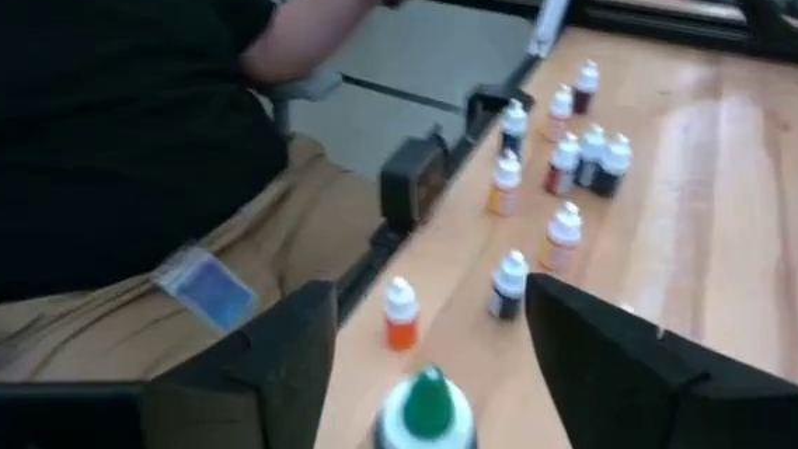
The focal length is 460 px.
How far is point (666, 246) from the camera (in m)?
0.311
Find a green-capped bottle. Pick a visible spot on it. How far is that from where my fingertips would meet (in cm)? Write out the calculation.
Where the fingertips would meet: at (433, 290), depth ~ 10.9 cm
Green-capped bottle: at (425, 434), depth ~ 12.8 cm
Forward = object depth - fingertip depth = 12.8 - 10.9 = 1.9 cm
Right of the fingertips ~ 0.0 cm
Down from the fingertips ~ 4.4 cm
Total distance = sqrt(forward**2 + right**2 + down**2) = sqrt(1.9**2 + 0.0**2 + 4.4**2) = 4.8 cm
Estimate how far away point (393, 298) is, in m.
0.234
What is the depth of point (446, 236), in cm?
32.1
